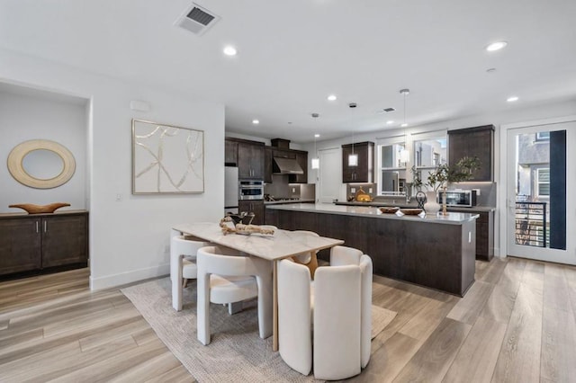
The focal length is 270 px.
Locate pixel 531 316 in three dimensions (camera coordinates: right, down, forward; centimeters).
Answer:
(242, 124, 265)

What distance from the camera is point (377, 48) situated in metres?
2.69

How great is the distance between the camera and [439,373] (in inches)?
72.9

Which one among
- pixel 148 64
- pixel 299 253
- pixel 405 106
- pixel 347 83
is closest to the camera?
pixel 299 253

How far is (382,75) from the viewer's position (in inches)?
130

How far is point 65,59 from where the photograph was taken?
293 centimetres

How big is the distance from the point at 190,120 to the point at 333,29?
8.54 feet

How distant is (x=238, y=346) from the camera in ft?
7.11

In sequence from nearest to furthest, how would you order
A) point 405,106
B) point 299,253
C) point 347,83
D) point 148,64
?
1. point 299,253
2. point 148,64
3. point 347,83
4. point 405,106

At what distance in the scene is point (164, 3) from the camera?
2.04 meters

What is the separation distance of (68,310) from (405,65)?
14.8ft

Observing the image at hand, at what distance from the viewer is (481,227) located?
464cm

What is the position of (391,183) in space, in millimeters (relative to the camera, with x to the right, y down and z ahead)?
(2561, -188, 6582)

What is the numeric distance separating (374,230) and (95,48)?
4.00 m

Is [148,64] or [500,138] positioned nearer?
[148,64]

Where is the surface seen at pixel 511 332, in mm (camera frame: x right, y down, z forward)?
(1986, 1251, 2373)

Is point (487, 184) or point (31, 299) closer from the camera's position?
point (31, 299)

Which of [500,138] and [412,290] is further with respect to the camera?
[500,138]

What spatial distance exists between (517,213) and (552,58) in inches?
117

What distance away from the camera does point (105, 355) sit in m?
2.06

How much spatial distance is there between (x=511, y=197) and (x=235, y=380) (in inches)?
216

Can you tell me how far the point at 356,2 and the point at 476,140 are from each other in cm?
432

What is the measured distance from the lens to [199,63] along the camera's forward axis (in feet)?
9.86
